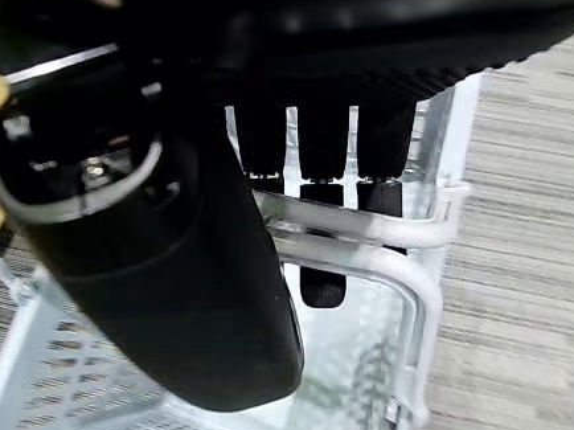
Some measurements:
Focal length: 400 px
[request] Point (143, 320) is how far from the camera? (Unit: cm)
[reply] 6.6 cm, roughly.
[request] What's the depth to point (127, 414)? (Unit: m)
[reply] Around 0.341 m.
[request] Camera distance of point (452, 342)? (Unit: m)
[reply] The depth is 0.603 m.
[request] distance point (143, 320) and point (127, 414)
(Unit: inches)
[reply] roughly 13.2 in
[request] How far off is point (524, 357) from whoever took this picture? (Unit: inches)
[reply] I'd estimate 22.9 in.
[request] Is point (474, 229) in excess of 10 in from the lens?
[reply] yep
